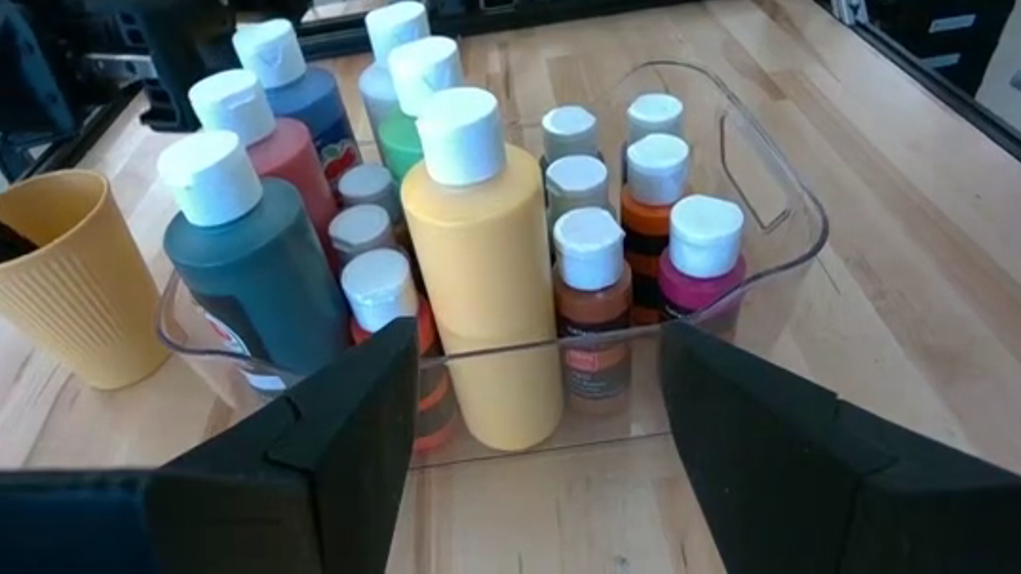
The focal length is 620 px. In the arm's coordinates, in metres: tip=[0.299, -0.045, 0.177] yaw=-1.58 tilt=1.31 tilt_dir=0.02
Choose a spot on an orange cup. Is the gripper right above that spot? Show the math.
Orange cup: pixel (52, 270)
Where the gripper would land: below the picture
Error right in the picture: about -0.226 m
Error up in the picture: about 0.149 m
Picture right, in the arm's axes = (cos(yaw), sin(yaw)) = (cos(-1.58), sin(-1.58)) = (-0.009, -1.000)
Picture up, in the arm's axes = (-sin(yaw), cos(yaw)) = (1.000, -0.009)
Move = error right * picture right + error up * picture up = -0.226 * (-0.009, -1.000) + 0.149 * (1.000, -0.009) = (0.151, 0.225) m
Goal = tip + move = (0.299, -0.045) + (0.151, 0.225) = (0.450, 0.180) m
Length of the move = sqrt(0.151^2 + 0.225^2) = 0.271 m
Lined up (within 0.02 m)? 0.271 >= 0.02, so no
